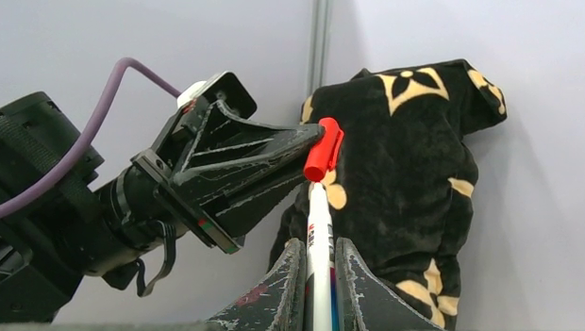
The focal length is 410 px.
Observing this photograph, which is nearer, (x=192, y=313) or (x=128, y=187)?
(x=128, y=187)

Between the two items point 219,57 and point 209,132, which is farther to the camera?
point 219,57

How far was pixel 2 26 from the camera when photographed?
0.559 metres

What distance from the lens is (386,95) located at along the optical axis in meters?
0.681

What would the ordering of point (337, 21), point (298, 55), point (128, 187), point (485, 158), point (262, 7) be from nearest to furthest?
point (128, 187) < point (485, 158) < point (262, 7) < point (298, 55) < point (337, 21)

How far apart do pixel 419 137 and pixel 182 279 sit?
0.531 metres

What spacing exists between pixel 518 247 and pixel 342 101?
41.6cm

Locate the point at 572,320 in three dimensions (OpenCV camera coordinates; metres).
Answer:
(0.475, 0.262, 0.627)

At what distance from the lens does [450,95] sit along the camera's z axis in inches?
25.86

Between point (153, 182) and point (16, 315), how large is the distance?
0.452ft

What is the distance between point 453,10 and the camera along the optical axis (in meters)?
0.766

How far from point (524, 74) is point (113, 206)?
679mm

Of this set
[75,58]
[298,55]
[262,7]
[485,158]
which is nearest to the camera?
[75,58]

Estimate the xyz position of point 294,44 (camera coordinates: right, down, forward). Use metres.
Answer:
(0.008, -0.256, 0.891)

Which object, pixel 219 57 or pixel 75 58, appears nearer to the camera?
pixel 75 58

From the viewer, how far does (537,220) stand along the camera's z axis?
2.187 feet

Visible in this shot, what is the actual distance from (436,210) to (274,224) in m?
0.432

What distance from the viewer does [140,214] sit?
0.888ft

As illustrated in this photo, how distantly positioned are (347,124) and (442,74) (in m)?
0.177

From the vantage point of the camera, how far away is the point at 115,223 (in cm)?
28.0

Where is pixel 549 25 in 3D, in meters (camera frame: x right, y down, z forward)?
(0.426, -0.232, 0.645)

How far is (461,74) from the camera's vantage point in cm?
65.9

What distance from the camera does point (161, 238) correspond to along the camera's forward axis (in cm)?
28.1
